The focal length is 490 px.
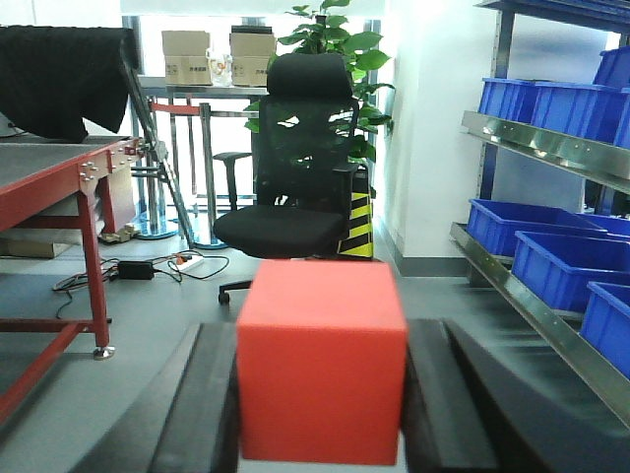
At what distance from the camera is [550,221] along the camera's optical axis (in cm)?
221.9

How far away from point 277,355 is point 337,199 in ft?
7.023

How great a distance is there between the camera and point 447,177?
244.1cm

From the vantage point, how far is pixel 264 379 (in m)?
0.088

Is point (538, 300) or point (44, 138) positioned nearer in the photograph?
point (538, 300)

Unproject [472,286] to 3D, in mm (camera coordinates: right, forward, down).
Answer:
(807, 2517, 341)

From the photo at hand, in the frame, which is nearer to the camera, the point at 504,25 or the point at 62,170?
the point at 62,170

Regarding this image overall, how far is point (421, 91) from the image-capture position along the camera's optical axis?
232.8 centimetres

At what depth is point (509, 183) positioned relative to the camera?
7.998ft

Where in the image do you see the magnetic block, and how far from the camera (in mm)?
[322,360], 86 mm

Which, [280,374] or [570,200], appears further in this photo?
[570,200]

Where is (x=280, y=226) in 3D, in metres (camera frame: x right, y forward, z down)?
(-0.144, 1.980, 0.024)

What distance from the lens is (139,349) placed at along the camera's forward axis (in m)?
1.910

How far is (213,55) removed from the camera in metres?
2.759

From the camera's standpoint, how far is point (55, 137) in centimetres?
196.1

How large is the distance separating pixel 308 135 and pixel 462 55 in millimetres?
801

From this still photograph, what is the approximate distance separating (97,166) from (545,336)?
5.313ft

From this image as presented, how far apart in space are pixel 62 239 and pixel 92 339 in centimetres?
46.9
